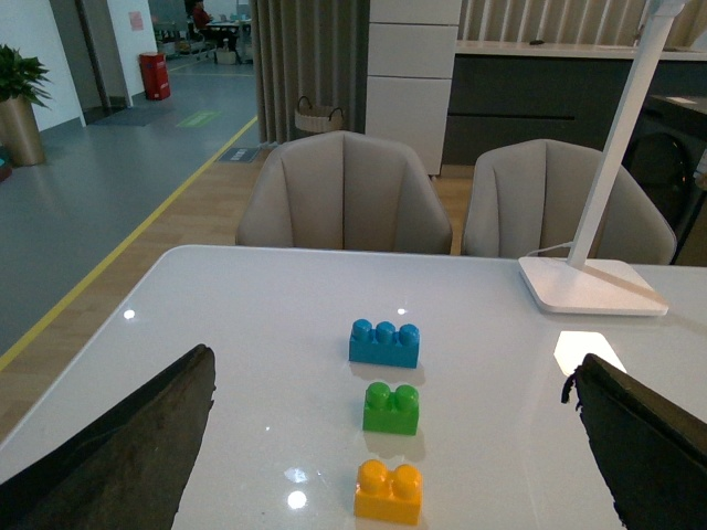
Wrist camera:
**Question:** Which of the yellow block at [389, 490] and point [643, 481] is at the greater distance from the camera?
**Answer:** the yellow block at [389, 490]

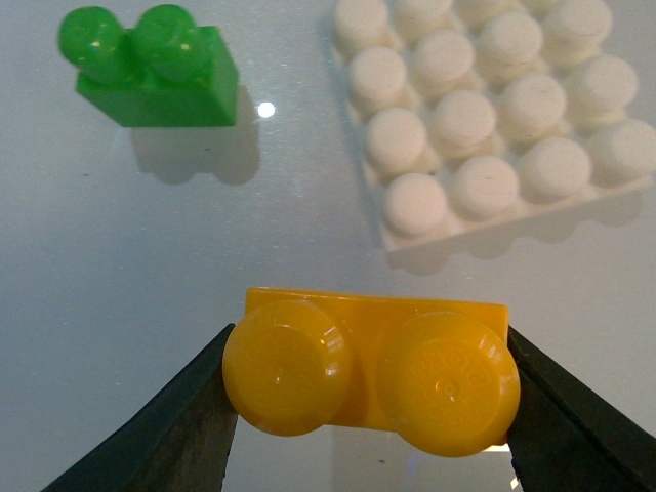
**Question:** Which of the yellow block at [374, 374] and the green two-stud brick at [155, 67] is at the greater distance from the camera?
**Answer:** the green two-stud brick

